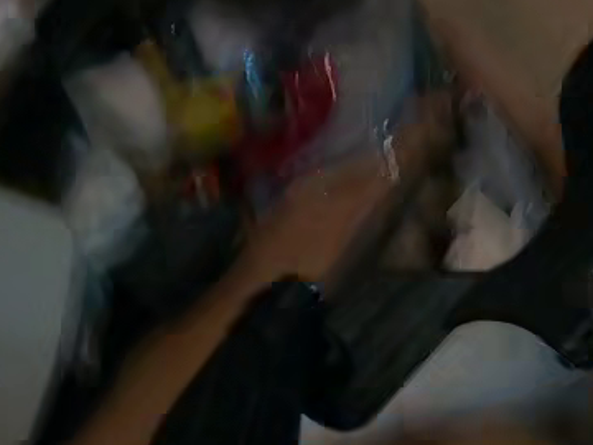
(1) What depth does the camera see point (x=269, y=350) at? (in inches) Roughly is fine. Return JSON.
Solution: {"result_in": 3}
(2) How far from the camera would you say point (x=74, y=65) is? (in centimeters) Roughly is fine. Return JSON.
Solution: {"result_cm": 22}
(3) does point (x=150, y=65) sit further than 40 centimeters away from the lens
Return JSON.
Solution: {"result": false}
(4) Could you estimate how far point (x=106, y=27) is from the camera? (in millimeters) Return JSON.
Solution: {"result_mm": 240}
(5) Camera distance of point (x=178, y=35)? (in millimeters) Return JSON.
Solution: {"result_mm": 238}
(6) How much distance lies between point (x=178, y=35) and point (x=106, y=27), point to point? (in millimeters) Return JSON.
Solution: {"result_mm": 25}
